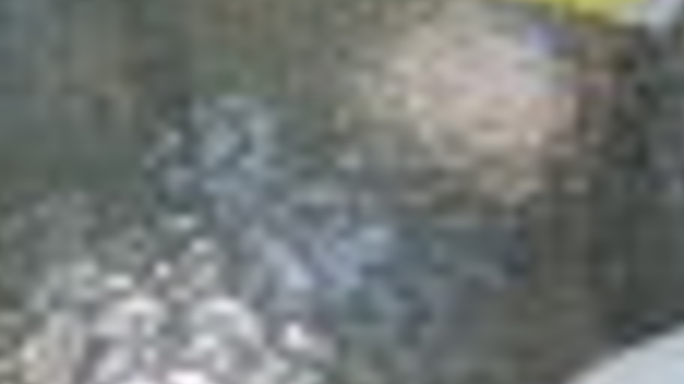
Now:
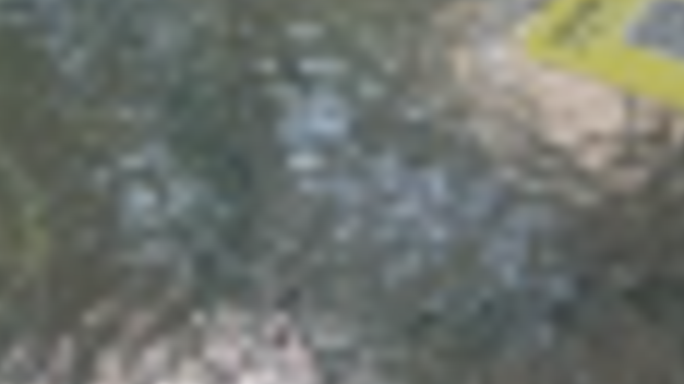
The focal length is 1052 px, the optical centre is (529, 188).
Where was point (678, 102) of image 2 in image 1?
[585, 10]
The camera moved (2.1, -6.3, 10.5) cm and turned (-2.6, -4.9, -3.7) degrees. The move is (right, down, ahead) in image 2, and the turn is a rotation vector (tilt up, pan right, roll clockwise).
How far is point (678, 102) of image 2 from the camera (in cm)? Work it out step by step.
In image 1: (585, 10)
Lens distortion: small
Without the rotation = (585, 10) rotated by (2.6, 4.9, 3.7) degrees = (690, -34)
Shift in y = -34 - 102 = -136 px
Pixels from centre = -34 - 188 = -222 px
Depth = (focal length · move down - pixels from centre · move ahead) / shift = (1052 · (-6.3) - (-222) · 10.5) / (-136) = (-6627.6 - (-2331)) / (-136) = -4296.6 / (-136) = 31.6 cm
